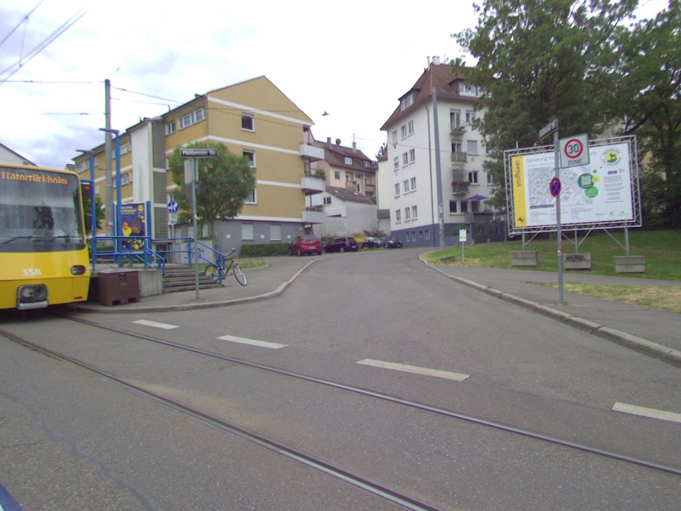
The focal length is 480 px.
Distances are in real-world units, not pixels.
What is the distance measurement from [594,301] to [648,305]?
1.16 m

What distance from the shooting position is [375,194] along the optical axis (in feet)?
209

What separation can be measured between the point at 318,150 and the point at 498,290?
103ft

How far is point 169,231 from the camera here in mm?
38838

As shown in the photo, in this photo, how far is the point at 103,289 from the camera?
11.8m

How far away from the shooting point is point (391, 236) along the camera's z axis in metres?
54.3

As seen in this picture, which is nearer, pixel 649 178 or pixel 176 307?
pixel 176 307

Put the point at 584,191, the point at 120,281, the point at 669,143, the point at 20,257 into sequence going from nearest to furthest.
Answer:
the point at 20,257 < the point at 120,281 < the point at 584,191 < the point at 669,143

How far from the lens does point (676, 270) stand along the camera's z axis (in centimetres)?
1902

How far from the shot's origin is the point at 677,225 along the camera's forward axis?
28.2m

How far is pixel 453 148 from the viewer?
45881 millimetres

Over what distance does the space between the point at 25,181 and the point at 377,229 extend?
48011 millimetres

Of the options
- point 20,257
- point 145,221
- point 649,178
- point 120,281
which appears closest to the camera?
point 20,257

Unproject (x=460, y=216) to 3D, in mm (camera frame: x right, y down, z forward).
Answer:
(11670, -3712, 45627)

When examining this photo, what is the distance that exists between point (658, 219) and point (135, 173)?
38548 mm

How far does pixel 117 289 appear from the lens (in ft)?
39.3

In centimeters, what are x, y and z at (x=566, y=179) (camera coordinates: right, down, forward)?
(950, -308, 1945)

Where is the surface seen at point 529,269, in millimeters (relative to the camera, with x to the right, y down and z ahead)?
(8029, 564, 19816)

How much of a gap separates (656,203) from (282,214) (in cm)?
2649

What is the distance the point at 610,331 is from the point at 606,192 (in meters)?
14.1

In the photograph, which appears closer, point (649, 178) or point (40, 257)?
point (40, 257)

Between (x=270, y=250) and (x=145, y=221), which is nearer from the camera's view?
(x=145, y=221)

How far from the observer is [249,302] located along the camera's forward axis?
1212cm
